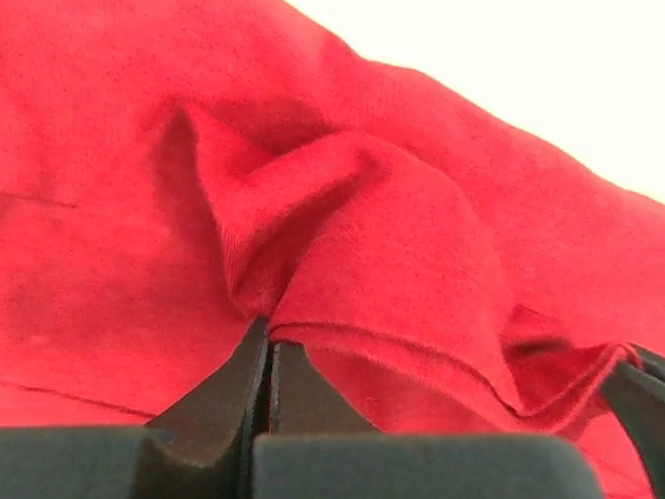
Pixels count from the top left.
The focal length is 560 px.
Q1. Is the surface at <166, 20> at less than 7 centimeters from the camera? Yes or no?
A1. no

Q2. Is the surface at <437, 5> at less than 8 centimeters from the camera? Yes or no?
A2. no

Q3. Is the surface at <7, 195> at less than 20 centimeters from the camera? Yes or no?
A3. yes

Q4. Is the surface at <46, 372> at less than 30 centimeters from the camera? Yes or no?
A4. yes

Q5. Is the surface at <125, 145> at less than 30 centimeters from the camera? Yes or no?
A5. yes

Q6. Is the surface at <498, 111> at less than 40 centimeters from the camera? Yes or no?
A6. yes

